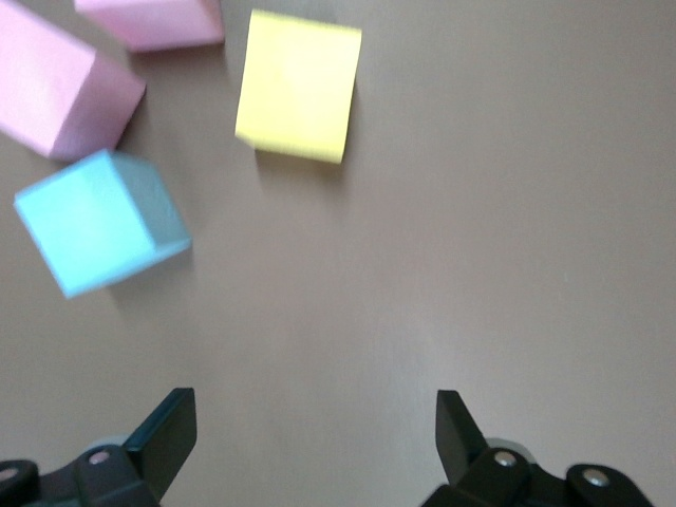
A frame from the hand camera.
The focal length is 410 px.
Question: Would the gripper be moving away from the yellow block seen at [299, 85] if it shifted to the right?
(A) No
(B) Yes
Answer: B

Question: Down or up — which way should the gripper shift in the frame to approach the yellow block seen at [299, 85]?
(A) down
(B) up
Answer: B

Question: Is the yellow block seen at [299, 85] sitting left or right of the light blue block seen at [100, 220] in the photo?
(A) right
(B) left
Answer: A

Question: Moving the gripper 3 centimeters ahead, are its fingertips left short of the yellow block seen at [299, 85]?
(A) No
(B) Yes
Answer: B

